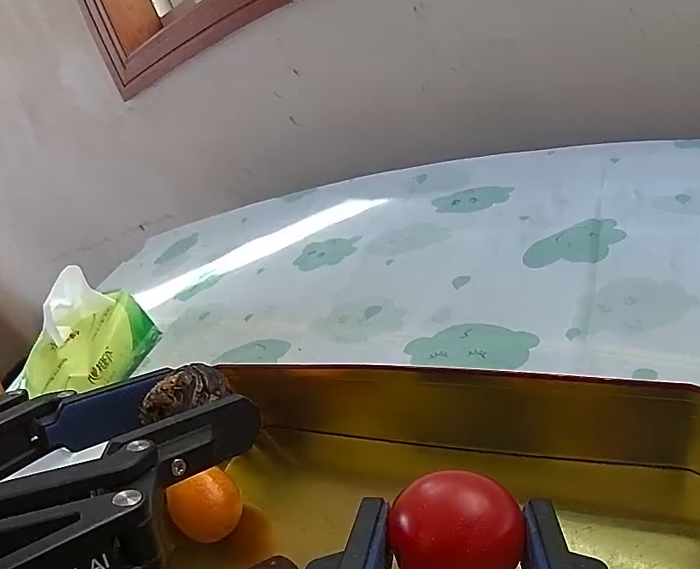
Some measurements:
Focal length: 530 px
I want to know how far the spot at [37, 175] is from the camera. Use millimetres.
1180 millimetres
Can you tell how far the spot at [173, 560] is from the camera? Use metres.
0.229 metres
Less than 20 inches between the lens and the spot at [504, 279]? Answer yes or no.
yes
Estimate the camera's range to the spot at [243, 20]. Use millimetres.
638 millimetres
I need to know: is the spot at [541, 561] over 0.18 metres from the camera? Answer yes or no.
no
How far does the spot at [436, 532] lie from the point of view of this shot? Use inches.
3.8 inches
